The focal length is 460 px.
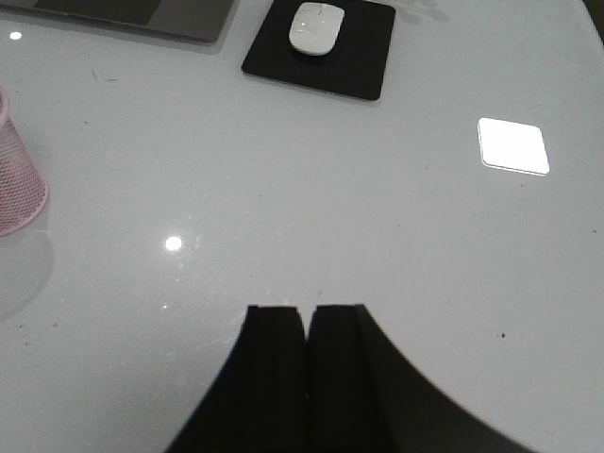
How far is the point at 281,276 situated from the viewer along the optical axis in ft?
1.27

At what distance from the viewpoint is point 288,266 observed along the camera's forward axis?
39.4 cm

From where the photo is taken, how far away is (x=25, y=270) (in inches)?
14.53

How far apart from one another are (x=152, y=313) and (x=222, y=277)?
0.06 m

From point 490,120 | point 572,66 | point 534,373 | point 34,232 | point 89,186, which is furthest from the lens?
point 572,66

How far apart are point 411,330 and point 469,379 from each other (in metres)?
0.05

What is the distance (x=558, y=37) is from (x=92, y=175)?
0.63m

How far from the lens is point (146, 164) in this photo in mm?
445

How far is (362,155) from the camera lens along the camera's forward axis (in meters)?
0.48

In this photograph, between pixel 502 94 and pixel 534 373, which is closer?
pixel 534 373

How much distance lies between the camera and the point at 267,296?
1.232 ft

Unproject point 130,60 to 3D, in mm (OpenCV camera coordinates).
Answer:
(-191, -176, 532)

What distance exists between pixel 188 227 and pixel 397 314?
0.631 feet

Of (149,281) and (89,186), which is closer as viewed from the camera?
(149,281)

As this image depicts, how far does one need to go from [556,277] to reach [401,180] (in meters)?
0.16

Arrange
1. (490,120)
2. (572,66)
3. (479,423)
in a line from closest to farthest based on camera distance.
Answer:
(479,423)
(490,120)
(572,66)

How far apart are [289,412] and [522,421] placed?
0.33m

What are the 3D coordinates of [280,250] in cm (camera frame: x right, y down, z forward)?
(-1.6, 3.0, 40.2)

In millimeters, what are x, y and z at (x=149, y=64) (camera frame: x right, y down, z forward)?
(-170, -172, 532)

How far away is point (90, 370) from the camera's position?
329mm

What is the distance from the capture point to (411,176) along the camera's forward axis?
469mm

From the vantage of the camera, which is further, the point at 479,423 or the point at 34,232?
the point at 34,232

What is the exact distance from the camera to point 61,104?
481 mm
